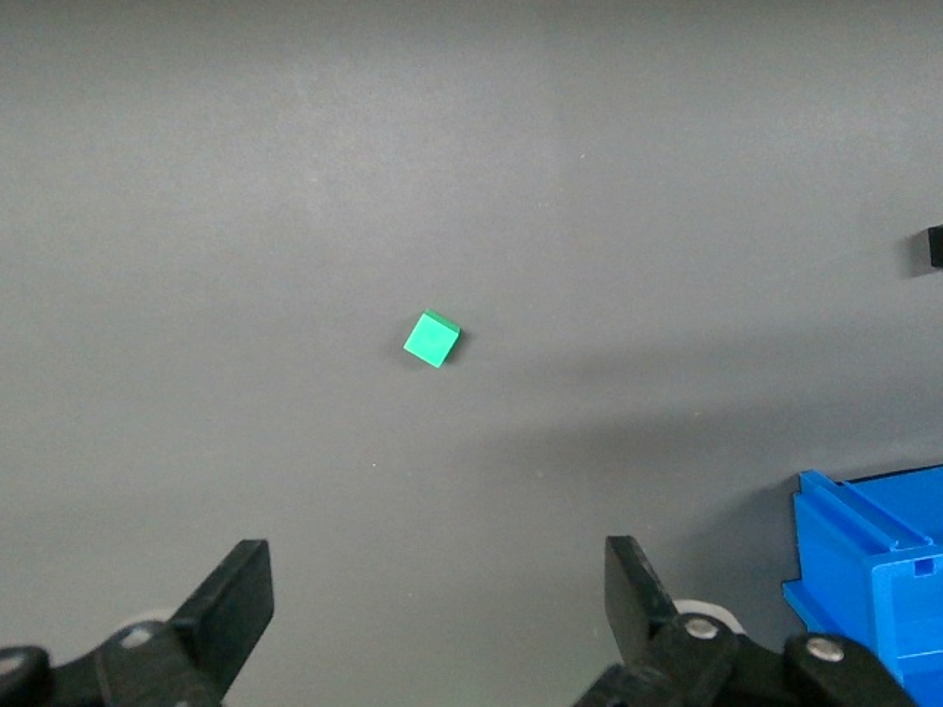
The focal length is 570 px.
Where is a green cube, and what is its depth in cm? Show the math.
Pixel: (433, 338)
Edge pixels: (420, 359), (445, 318)
Apparent size = sqrt((445 - 420)^2 + (359 - 318)^2) = 48 px
Actual size: about 4.2 cm
Depth = focal length * actual size / apparent size = 570 * 4.2 / 48 = 49.9 cm
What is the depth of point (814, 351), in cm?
53.4
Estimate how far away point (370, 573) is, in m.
0.584
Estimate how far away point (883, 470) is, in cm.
55.6
